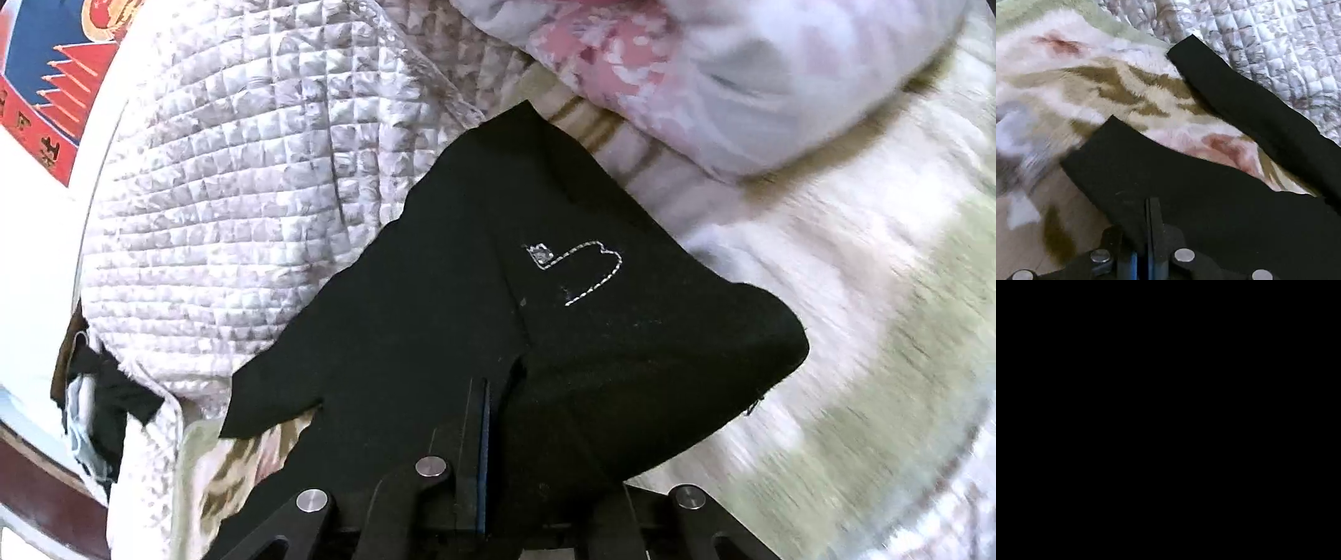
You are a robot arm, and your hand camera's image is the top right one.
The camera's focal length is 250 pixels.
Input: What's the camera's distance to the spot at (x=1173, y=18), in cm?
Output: 40.0 centimetres
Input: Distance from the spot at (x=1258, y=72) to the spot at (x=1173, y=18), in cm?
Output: 18.0 centimetres
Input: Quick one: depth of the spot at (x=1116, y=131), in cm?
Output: 19.6 centimetres
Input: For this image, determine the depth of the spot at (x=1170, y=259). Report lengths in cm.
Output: 7.9 centimetres
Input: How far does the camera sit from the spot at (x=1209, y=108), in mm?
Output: 335 millimetres
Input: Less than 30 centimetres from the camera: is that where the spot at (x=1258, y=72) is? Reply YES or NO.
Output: NO
